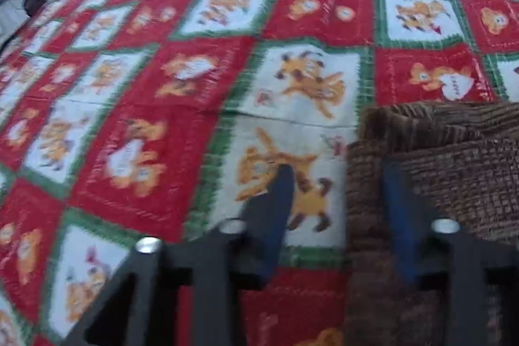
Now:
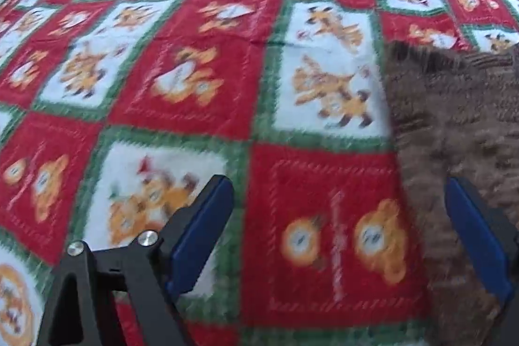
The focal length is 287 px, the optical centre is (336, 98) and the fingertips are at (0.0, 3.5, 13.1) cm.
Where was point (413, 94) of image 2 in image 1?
[370, 201]
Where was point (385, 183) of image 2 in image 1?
[330, 309]
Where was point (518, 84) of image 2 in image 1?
out of view
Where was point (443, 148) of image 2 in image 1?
[391, 285]
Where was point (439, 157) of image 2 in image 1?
[387, 295]
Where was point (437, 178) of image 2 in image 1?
[383, 320]
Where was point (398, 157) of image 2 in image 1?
[348, 282]
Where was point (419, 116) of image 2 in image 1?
[372, 234]
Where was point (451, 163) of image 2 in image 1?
[403, 305]
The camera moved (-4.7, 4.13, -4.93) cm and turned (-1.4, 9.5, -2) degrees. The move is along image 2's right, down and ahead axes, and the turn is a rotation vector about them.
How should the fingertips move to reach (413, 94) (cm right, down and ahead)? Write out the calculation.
Same point in image 1: (370, 201)
Lens distortion: small
With the camera's turn undone = (370, 201) rotated by (1.4, -9.5, 2) degrees = (319, 193)
Shift in y = 193 − 94 = 99 px
Pixels from centre = 193 − 98 = 95 px
Depth = (focal length × move down − pixels from centre × move ahead) / shift = (287 × 4.13 − 95 × (-4.93)) / 99 = (1185.31 − (-468.35)) / 99 = 1653.66 / 99 = 16.7 cm
Right of the camera = (x − centre x) × depth / focal length = (413 − 336) × 16.7 / 287 = 4.5 cm
Down from the camera = (y − centre y) × depth / focal length = (94 − 98) × 16.7 / 287 = -0.2 cm
From the fingertips = (right, down, depth) − fingertips = (4.5, -0.2, 16.7) − (0.0, 3.5, 13.1) = (4.5, -3.7, 3.6) cm
Between the fingers? no
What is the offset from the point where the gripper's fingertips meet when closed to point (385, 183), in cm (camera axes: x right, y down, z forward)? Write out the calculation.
Same point in image 1: (330, 309)
Lens distortion: too large to triangulate
Depth ≈ 14.6 cm
Right of the camera ≈ 2.5 cm
Down from the camera ≈ 4.5 cm
From the fingertips = (right, down, depth) − fingertips = (2.5, 4.5, 14.6) − (0.0, 3.5, 13.1) = (2.5, 1.0, 1.5) cm
Between the fingers? maybe
